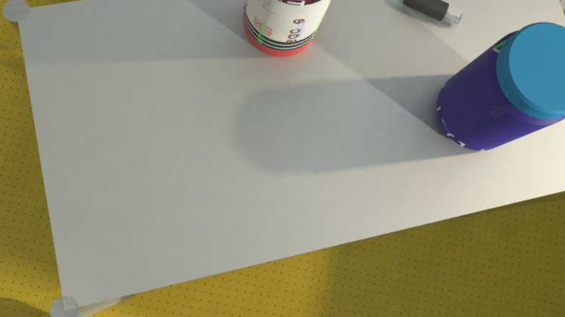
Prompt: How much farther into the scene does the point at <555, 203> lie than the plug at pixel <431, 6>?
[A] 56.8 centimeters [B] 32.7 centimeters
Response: B

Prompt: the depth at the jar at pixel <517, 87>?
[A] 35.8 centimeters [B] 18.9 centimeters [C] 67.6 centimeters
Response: A

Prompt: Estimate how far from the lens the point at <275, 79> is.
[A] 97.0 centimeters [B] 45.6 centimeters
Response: B

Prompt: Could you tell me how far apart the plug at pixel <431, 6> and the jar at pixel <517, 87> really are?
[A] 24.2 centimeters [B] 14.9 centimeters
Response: B

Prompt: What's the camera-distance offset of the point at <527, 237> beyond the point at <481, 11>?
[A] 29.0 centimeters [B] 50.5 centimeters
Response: A

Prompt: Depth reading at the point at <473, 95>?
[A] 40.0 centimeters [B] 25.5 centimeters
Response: A

